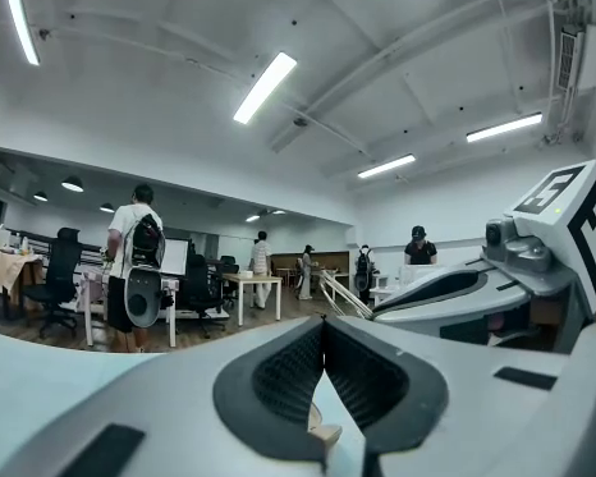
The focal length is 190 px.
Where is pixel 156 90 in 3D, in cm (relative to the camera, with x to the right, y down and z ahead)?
(-246.2, -241.5, 236.8)

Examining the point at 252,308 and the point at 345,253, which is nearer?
the point at 252,308

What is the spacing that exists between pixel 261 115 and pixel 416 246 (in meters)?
3.248

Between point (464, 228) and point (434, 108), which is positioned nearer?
point (434, 108)

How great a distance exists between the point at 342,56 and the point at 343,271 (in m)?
4.916

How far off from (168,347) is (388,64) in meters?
4.180

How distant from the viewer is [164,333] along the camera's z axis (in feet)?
7.037

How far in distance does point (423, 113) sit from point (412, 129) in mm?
446

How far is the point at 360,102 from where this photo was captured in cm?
249.5

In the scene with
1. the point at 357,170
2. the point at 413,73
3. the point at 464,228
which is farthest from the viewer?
the point at 357,170

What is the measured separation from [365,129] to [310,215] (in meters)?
2.176

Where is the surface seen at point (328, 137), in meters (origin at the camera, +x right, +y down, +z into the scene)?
(0.562, -1.974, 3.439)

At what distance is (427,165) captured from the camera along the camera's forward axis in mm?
3399

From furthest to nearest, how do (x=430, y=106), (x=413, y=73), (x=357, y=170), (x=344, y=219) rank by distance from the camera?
(x=344, y=219) > (x=357, y=170) > (x=430, y=106) > (x=413, y=73)

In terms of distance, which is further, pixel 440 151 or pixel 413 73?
pixel 440 151

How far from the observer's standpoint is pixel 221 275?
3249 mm

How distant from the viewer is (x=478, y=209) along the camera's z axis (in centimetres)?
284.4

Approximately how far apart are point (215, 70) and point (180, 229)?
14.223 ft

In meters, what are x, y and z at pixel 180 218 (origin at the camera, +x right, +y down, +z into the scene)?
(-3.171, -0.509, 4.871)

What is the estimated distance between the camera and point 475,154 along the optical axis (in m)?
2.607

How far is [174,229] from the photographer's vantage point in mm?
4933

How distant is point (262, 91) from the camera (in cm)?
173.9

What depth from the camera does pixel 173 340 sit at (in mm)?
1845
